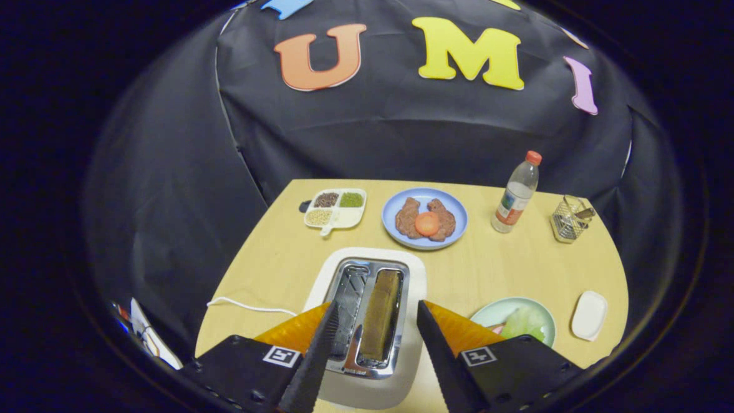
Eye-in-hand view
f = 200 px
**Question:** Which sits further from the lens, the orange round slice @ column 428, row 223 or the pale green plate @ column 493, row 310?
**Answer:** the orange round slice

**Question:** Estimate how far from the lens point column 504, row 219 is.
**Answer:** 38.3 cm

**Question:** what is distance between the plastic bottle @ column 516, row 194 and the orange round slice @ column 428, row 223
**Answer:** 20.9 cm

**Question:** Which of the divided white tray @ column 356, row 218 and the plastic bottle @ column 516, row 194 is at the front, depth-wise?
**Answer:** the plastic bottle

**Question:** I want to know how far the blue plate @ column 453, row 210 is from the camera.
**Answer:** 46.7 cm

